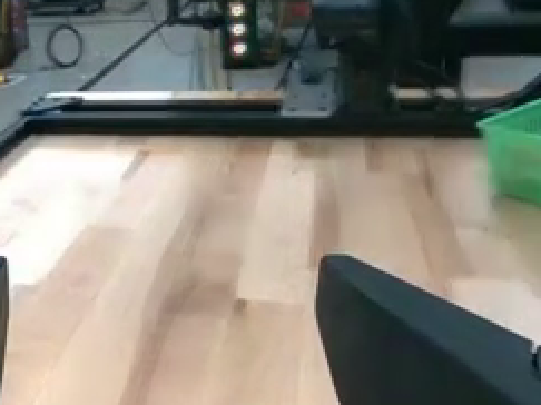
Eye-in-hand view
Question: Find the distance between point (290, 90) and the camera.
1. 47.0 cm 2. 83.9 cm
Answer: 2

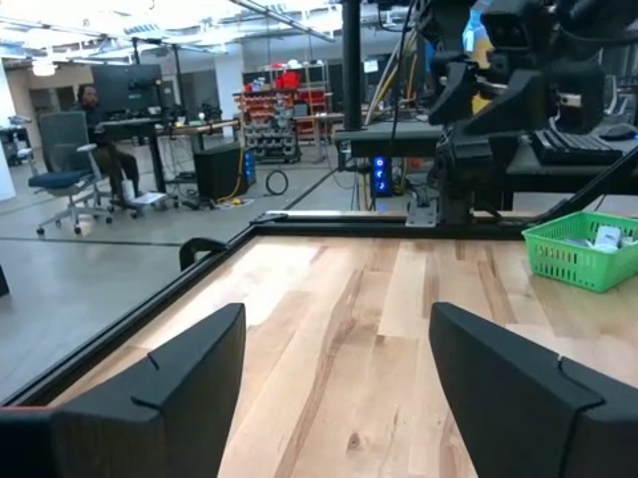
Question: Find the distance between point (231, 71) and the camera.
1. 1042.3 cm 2. 492.5 cm
Answer: 2

